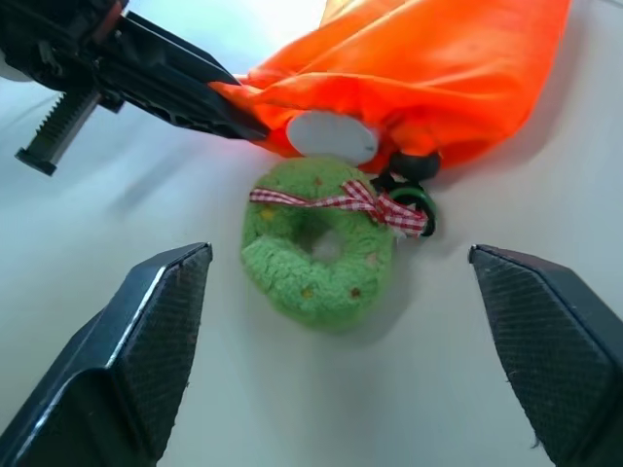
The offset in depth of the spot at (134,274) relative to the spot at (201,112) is -8.9 cm.
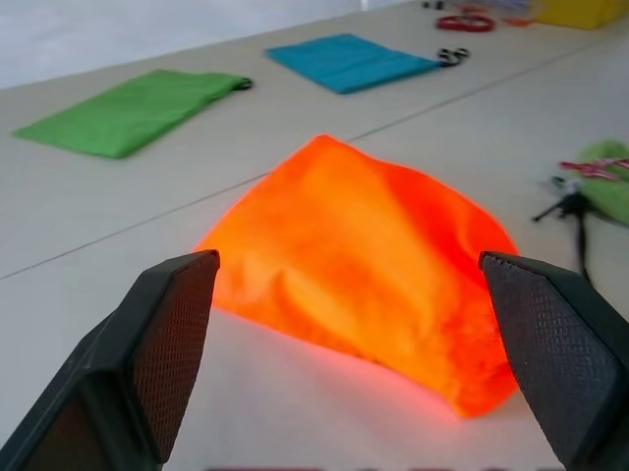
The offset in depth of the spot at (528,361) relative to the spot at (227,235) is -12.0 cm.
